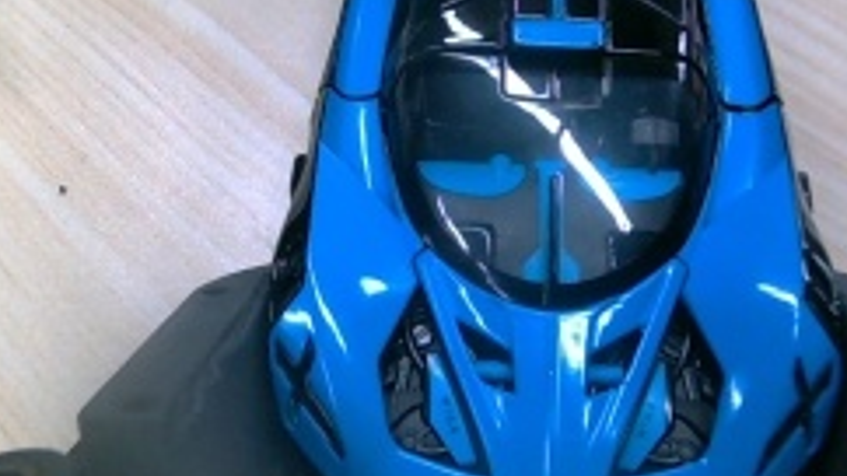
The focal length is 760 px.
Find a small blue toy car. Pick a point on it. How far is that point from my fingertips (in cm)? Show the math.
Where the fingertips would meet: pixel (531, 316), depth ~ 11.2 cm
Small blue toy car: pixel (558, 372), depth ~ 8.4 cm
Ahead = object depth - fingertip depth = 8.4 - 11.2 = -2.8 cm
Right of the fingertips ~ 0.1 cm
Down from the fingertips ~ 0.5 cm
Distance = sqrt(ahead**2 + right**2 + down**2) = sqrt((-2.8)**2 + 0.1**2 + 0.5**2) = 2.8 cm
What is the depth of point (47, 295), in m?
0.115
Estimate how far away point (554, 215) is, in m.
0.081
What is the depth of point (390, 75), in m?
0.088
